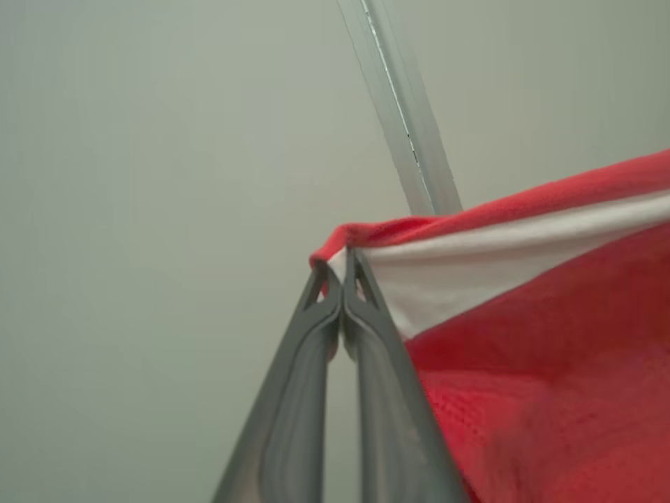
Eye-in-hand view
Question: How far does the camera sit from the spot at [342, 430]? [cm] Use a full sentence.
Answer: From the viewpoint of this photo, the spot at [342, 430] is 46.2 centimeters away.

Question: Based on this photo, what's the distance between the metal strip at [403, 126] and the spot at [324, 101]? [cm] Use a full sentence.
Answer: The real-world distance between the metal strip at [403, 126] and the spot at [324, 101] is approximately 10.5 centimeters.

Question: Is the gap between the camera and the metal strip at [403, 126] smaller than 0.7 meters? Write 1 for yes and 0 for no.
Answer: 1

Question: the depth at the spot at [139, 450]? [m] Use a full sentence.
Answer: The spot at [139, 450] appears at a camera distance of 0.427 meters.

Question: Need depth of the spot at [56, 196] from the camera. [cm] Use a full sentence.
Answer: From the viewpoint of this photo, the spot at [56, 196] is 37.8 centimeters away.

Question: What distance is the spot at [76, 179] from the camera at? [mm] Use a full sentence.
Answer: From the viewpoint of this photo, the spot at [76, 179] is 379 millimeters away.

